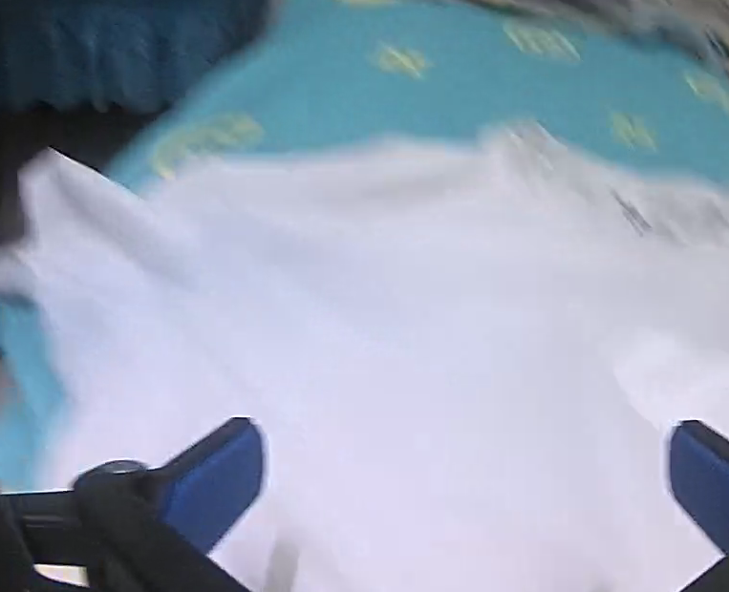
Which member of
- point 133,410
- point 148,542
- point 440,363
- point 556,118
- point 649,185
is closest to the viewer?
point 148,542

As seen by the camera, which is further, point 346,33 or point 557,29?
point 557,29

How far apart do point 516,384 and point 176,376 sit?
5.65 inches

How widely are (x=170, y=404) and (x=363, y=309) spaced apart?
0.104 metres

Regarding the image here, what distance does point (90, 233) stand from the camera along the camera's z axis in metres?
0.374

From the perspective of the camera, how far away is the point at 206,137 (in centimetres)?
46.4

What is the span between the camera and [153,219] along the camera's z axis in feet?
1.161

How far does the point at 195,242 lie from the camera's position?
340mm

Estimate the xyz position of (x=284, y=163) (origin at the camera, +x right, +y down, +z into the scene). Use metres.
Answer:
(-0.047, -0.075, 0.409)

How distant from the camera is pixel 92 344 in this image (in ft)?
0.913

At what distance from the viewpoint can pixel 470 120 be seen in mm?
534

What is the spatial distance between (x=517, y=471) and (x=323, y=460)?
2.98 inches

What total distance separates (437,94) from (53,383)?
1.283 feet

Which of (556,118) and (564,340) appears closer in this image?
(564,340)

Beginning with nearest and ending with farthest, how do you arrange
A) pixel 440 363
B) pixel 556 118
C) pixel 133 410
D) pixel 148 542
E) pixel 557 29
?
pixel 148 542 < pixel 133 410 < pixel 440 363 < pixel 556 118 < pixel 557 29

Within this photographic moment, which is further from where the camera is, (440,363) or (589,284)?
(589,284)

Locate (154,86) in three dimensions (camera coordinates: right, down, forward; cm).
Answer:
(-28.2, -26.9, 88.9)

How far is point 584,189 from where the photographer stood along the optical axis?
0.472 meters

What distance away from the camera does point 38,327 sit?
0.307m

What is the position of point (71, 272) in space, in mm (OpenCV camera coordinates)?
(-144, -10, 330)

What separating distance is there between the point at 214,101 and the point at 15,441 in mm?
325

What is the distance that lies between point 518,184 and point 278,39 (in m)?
0.290

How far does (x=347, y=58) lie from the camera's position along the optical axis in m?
0.589
